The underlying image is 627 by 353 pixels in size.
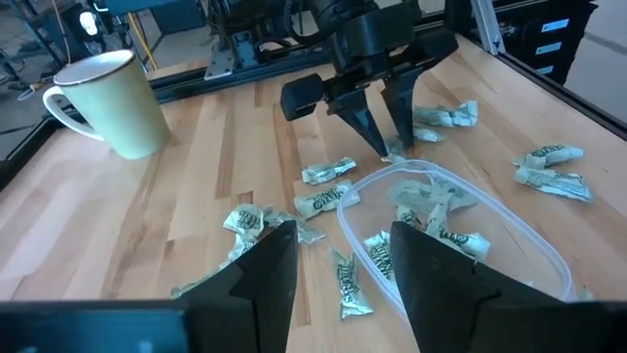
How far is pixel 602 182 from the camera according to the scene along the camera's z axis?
26.4cm

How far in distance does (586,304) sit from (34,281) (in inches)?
15.88

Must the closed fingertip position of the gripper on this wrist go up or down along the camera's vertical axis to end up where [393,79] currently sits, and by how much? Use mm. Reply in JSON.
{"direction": "up", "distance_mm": 120}

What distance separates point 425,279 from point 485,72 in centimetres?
43.9

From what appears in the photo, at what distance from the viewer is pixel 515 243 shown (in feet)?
0.78

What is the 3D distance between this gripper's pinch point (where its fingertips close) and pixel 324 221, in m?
0.18

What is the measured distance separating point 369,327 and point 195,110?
1.389ft

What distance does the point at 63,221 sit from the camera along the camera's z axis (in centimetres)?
35.6

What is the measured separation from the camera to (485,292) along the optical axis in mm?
61

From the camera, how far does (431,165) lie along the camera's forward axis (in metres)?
0.31

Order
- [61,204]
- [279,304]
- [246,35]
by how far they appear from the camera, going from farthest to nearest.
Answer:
[246,35] → [61,204] → [279,304]

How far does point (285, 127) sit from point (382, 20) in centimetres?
19.7

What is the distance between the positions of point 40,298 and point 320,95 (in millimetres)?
313

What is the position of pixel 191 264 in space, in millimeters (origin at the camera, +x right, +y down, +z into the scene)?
(-110, 75, 280)

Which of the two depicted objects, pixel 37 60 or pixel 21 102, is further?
pixel 37 60

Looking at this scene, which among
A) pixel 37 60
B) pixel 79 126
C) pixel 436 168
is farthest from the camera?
pixel 37 60

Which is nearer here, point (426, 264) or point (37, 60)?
point (426, 264)

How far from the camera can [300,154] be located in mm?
370

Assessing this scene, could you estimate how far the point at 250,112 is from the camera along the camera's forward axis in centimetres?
46.4

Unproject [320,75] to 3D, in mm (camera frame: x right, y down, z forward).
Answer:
(7, -169, 513)

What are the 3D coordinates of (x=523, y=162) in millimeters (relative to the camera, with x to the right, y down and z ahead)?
(192, -16, 292)

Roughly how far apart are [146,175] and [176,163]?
0.128 feet

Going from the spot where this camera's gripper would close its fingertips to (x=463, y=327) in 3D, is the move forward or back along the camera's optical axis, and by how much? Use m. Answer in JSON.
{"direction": "back", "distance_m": 0.047}

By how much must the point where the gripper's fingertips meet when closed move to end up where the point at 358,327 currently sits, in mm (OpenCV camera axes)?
(18, 81, 105)

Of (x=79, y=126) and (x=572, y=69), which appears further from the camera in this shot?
(x=572, y=69)

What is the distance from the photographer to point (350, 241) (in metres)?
0.26

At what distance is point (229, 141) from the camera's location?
1.365ft
